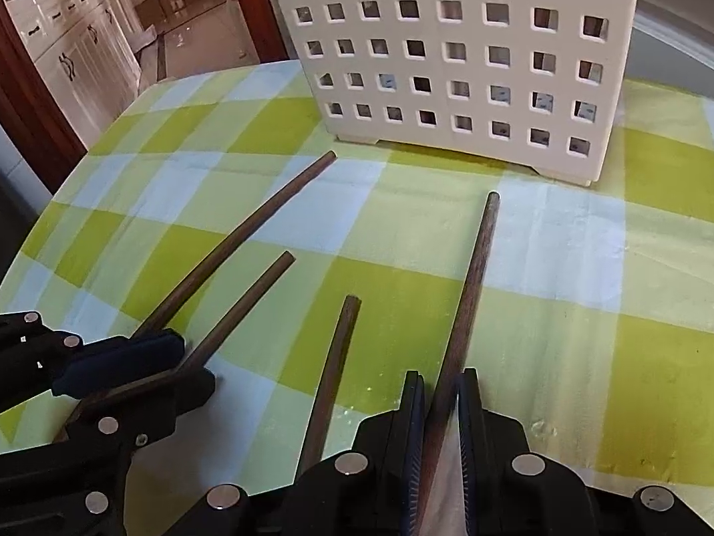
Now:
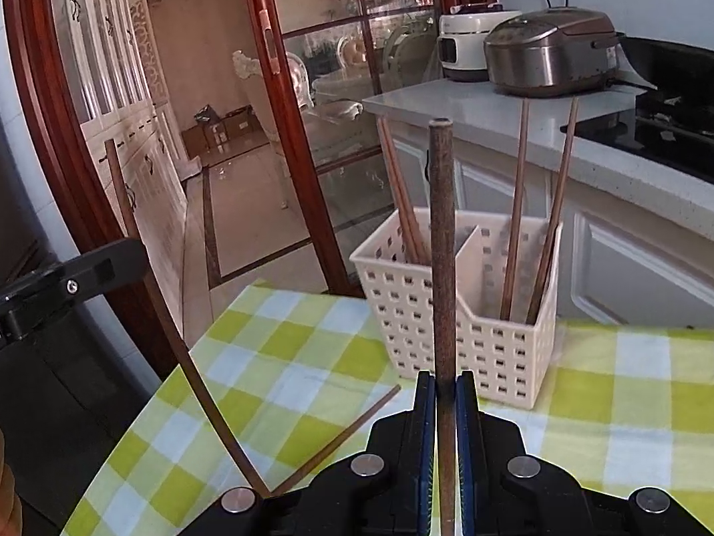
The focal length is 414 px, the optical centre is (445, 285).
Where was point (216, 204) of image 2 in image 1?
[170, 66]
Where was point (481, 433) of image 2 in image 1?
on the gripper
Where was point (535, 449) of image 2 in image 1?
[612, 262]
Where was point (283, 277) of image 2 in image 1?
hidden
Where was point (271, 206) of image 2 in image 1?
[228, 57]
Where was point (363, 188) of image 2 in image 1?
hidden
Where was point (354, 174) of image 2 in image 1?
out of view
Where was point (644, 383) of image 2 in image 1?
out of view
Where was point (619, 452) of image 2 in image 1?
out of view
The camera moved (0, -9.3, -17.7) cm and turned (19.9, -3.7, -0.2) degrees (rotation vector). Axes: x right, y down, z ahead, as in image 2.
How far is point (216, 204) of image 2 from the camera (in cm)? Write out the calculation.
In image 1: (170, 66)
Lens distortion: too large to triangulate
Estimated depth ≈ 305.2 cm
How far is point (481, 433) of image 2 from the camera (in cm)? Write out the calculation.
In image 1: it moves with the camera, so can't triangulate
Estimated depth ≈ 9.4 cm
